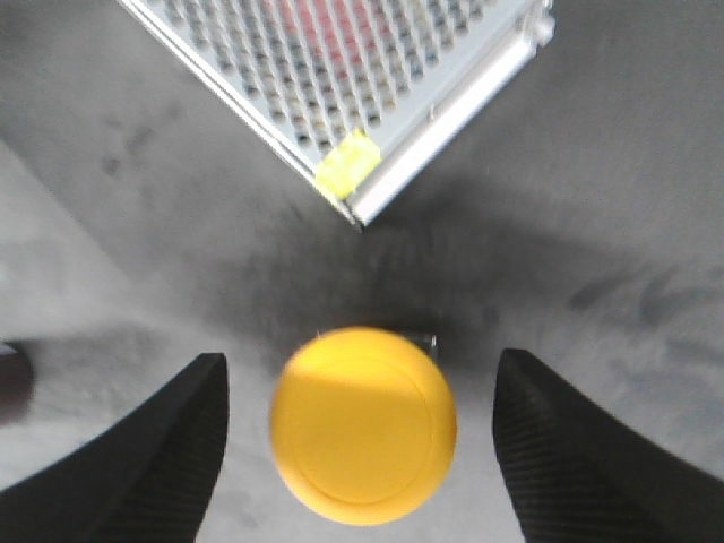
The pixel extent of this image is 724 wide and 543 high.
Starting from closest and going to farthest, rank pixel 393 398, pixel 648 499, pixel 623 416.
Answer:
pixel 648 499, pixel 393 398, pixel 623 416

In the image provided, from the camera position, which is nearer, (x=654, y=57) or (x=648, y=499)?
(x=648, y=499)

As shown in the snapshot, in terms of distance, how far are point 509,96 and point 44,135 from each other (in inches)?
6.71

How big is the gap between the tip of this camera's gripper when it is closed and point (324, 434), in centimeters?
1.2

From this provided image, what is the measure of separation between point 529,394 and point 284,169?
130mm

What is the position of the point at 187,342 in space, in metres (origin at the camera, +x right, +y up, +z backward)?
(-0.061, -0.032, -0.198)

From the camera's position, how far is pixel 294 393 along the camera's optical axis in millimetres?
120

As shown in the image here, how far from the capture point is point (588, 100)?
197 millimetres

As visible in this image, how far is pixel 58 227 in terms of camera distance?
0.673 ft

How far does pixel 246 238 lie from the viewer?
200 millimetres

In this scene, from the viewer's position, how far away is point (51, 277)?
0.667 ft

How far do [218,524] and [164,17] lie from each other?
0.17m

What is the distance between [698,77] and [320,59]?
132mm

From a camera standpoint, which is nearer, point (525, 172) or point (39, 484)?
point (39, 484)

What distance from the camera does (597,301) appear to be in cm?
19.0

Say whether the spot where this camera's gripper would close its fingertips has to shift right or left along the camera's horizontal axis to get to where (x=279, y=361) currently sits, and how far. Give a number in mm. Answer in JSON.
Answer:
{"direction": "left", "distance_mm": 28}

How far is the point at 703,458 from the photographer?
0.18 m

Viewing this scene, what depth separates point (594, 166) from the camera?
0.638 ft

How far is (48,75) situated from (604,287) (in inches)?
8.49

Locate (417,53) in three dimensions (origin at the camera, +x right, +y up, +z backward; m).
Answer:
(0.017, 0.058, -0.163)

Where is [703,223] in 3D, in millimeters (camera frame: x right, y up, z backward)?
(116, 10, -191)

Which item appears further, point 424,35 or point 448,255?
point 448,255

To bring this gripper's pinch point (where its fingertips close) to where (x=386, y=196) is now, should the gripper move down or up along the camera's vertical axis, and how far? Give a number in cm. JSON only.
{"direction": "up", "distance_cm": 4.9}

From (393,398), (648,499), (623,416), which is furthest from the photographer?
(623,416)

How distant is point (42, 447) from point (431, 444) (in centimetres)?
15.2

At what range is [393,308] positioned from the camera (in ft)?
0.64

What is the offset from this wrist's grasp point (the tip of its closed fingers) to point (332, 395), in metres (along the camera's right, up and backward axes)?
(-0.006, 0.000, 0.002)
